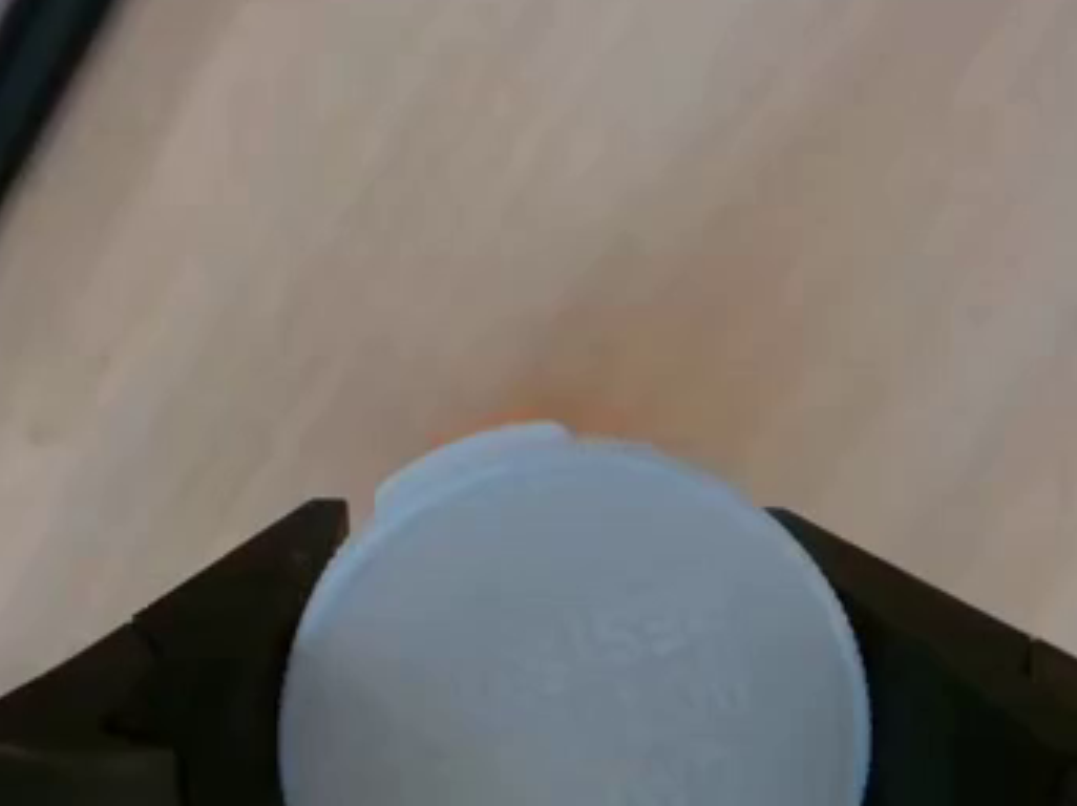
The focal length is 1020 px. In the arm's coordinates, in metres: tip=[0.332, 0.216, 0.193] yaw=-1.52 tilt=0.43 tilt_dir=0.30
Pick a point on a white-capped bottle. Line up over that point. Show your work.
White-capped bottle: at (581, 691)
Spot straight below the gripper: (553, 558)
Gap right in the picture ≈ 0.003 m
Gap up in the picture ≈ -0.005 m
Picture right, in the arm's axes = (cos(yaw), sin(yaw)) = (cos(-1.52), sin(-1.52)) = (0.051, -0.999)
Picture up, in the arm's axes = (-sin(yaw), cos(yaw)) = (0.999, 0.051)
Move = gap right · picture right + gap up · picture up = 0.003 · (0.051, -0.999) + (-0.005) · (0.999, 0.051) = (-0.005, -0.003) m
Target = tip + move = (0.332, 0.216) + (-0.005, -0.003) = (0.327, 0.213) m
Distance to move = √((-0.005)² + (-0.003)²) = 0.006 m
Already lined up (within 0.02 m)? 0.006 < 0.02, so yes
